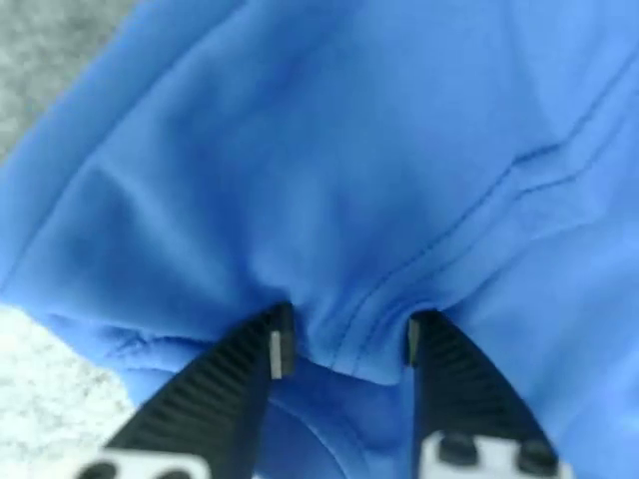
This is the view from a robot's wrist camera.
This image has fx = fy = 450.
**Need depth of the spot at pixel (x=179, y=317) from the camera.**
10.8 centimetres

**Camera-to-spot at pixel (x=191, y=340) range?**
11.3 centimetres

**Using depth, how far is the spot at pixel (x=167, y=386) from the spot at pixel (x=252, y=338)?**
2.1 centimetres

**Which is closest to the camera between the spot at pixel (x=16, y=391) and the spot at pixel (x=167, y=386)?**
the spot at pixel (x=167, y=386)

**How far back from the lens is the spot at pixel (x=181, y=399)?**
9.1 centimetres

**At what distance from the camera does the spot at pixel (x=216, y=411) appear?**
8.9 centimetres

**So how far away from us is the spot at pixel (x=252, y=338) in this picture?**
10.7 centimetres

